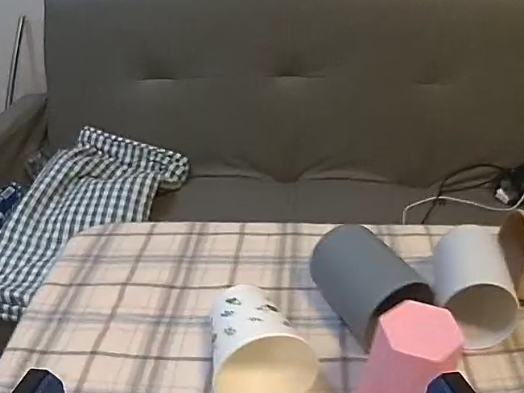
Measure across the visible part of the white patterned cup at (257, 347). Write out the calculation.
Real span ≈ 6.7 cm
Opposite edges: (212, 385), (289, 321)
Apparent span = √((289 − 212)² + (385 − 321)²) = 100 px
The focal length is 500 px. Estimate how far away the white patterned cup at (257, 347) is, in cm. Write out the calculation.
Distance = focal length × real span ÷ apparent span = 500 × 6.7 ÷ 100 = 33.5 cm
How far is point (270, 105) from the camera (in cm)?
104.9
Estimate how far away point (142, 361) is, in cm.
38.3
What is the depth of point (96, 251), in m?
0.515
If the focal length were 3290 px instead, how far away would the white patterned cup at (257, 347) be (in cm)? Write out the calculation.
Distance = focal length × real span ÷ apparent span = 3290 × 6.7 ÷ 100 = 220.4 cm
